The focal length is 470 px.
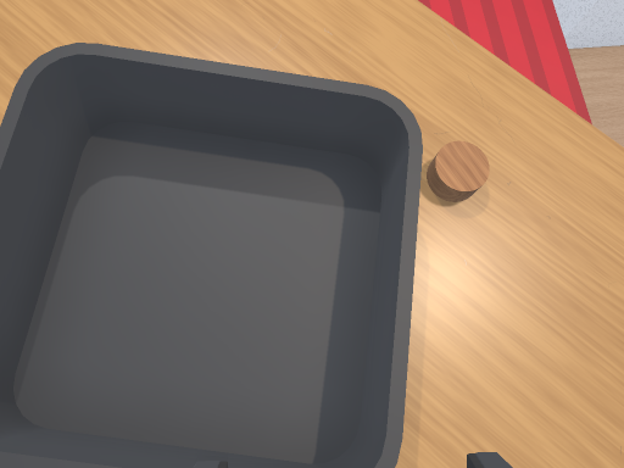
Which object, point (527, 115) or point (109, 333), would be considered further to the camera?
point (527, 115)

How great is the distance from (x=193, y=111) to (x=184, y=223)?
0.08 m

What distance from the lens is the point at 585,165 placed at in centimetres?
36.4

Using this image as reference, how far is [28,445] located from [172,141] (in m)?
0.21

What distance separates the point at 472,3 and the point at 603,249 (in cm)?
22.9

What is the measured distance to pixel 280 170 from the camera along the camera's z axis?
1.126ft

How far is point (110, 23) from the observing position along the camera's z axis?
0.37 meters

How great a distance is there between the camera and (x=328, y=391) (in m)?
0.30

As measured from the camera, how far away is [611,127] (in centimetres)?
132.9

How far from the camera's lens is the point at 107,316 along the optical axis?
0.31 metres

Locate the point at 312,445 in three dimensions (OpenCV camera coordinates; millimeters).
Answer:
(0, 131, 292)

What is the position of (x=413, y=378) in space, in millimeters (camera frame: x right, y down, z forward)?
(67, 95, 310)

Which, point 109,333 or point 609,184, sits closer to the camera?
point 109,333

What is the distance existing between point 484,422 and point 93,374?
25.1 centimetres

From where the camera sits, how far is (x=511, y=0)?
0.41 m

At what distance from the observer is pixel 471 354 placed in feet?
1.04

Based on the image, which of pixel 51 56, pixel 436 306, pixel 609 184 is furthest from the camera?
pixel 609 184
